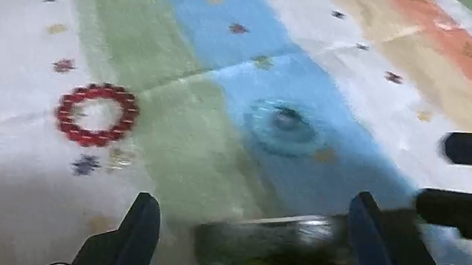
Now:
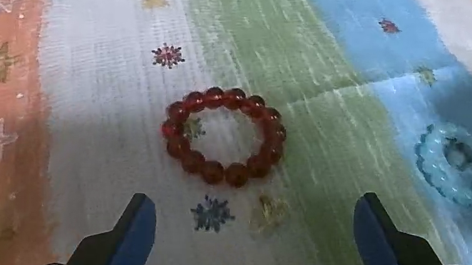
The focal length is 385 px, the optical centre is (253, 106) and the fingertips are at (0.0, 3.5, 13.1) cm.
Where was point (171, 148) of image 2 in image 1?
[60, 125]
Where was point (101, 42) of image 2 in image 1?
[18, 60]
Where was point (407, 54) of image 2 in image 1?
[250, 47]
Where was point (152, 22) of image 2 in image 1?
[54, 43]
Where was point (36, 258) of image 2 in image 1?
out of view
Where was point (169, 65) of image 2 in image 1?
[64, 71]
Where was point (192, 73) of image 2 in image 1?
[79, 75]
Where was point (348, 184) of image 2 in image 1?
[184, 140]
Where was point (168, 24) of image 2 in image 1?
[65, 43]
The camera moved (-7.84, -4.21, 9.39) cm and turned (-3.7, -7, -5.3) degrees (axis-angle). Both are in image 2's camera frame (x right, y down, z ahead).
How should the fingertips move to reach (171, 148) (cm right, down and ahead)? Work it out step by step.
Same point in image 1: (60, 125)
Lens distortion: significant, but it mostly cancels in the depth
Without the rotation = (60, 125) rotated by (3.7, 7, 5.3) degrees = (116, 85)
Disparity in y = 85 − 148 = -63 px
Pixels from centre = 85 − 106 = -21 px
Depth = (focal length × move down − pixels from centre × move ahead) / disparity = (385 × (-4.21) − (-21) × 9.39) / (-63) = (-1620.85 − (-197.19)) / (-63) = -1423.66 / (-63) = 22.6 cm
Right of the camera = (x − centre x) × depth / focal length = (171 − 253) × 22.6 / 385 = -4.8 cm
Down from the camera = (y − centre y) × depth / focal length = (148 − 106) × 22.6 / 385 = 2.5 cm
Offset = (right, down, depth) − fingertips = (-4.8, 2.5, 22.6) − (0.0, 3.5, 13.1) = (-4.8, -1.0, 9.5) cm
If I closed now, would that point be between the fingertips? no
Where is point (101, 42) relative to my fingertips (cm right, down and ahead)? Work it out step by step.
Same point in image 1: (18, 60)
Lens distortion: too large to triangulate
Depth by eye ≈ 26.2 cm
Right of the camera ≈ -11.1 cm
Down from the camera ≈ -4.6 cm
Offset = (right, down, depth) − fingertips = (-11.1, -4.6, 26.2) − (0.0, 3.5, 13.1) = (-11.1, -8.1, 13.1) cm
If I closed now, would that point be between the fingertips? no
